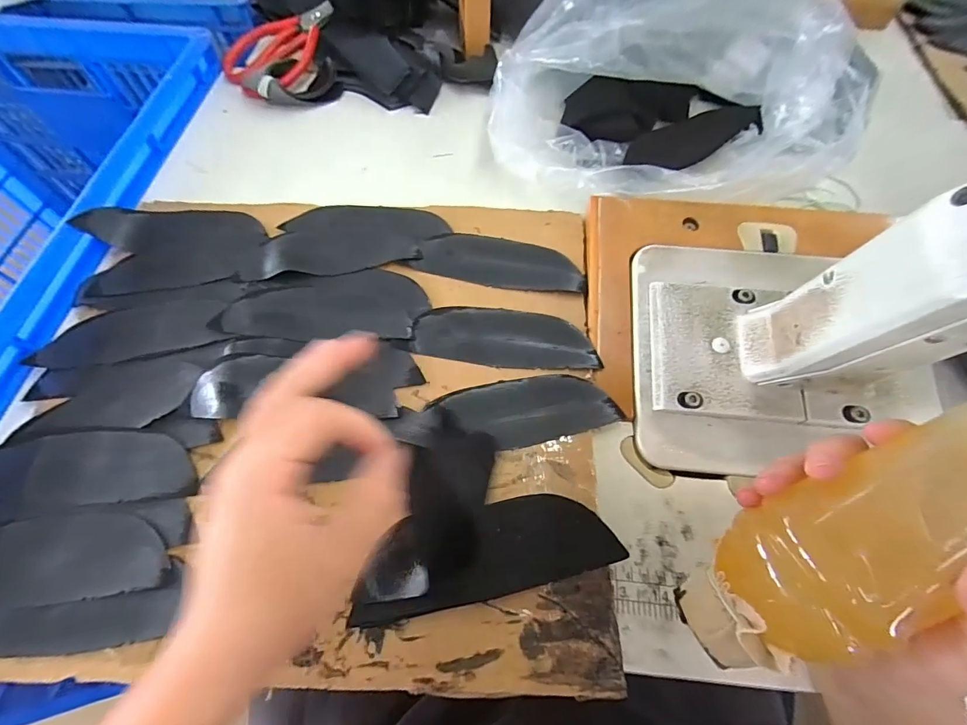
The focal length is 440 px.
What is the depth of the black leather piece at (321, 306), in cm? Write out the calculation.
Edge pixels: (221, 312), (430, 306)
Real span ≈ 16.4 cm
Span in pixels = sqrt((430 - 221)^2 + (312 - 306)^2) = 209 px
Depth = focal length * real span / span in pixels = 440 * 16.4 / 209 = 34.5 cm
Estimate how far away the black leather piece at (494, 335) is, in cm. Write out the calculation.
Edge pixels: (413, 334), (591, 344)
Real span ≈ 13.6 cm
Span in pixels = sqrt((591 - 413)^2 + (344 - 334)^2) = 178 px
Depth = focal length * real span / span in pixels = 440 * 13.6 / 178 = 33.6 cm
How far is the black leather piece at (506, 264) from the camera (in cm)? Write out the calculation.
Edge pixels: (406, 261), (584, 291)
Real span ≈ 15.1 cm
Span in pixels = sqrt((584 - 406)^2 + (291 - 261)^2) = 181 px
Depth = focal length * real span / span in pixels = 440 * 15.1 / 181 = 36.7 cm
